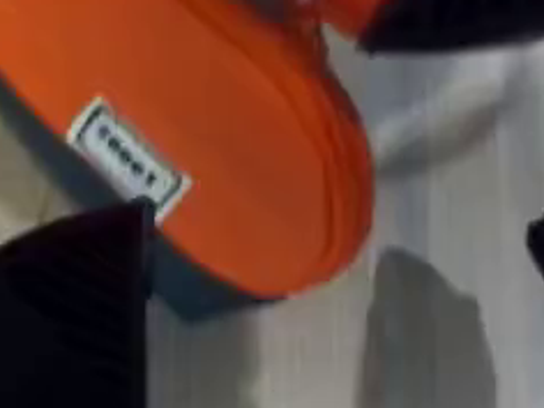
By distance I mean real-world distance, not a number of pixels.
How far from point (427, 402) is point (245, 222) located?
0.105 metres

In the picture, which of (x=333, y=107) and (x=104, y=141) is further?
(x=104, y=141)

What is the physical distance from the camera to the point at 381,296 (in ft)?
0.981

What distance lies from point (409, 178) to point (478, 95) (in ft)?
0.151

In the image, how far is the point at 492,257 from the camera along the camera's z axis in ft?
1.033

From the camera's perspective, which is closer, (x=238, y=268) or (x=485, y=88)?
(x=238, y=268)

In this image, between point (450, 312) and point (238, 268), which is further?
point (450, 312)

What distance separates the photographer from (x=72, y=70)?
225 millimetres

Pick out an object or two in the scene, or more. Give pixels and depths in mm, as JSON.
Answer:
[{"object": "bag", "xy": [97, 49], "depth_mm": 216}]

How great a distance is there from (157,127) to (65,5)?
0.132 ft

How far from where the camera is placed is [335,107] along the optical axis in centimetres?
20.8

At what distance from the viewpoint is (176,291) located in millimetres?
272

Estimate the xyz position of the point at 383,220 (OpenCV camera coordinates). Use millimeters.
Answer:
(39, 5, 306)

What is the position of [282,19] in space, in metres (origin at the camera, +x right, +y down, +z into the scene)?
(0.002, -0.045, 0.204)

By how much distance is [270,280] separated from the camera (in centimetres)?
24.4

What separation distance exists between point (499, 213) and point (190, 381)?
130 mm

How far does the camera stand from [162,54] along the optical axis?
8.19 inches

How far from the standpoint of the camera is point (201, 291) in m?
0.271
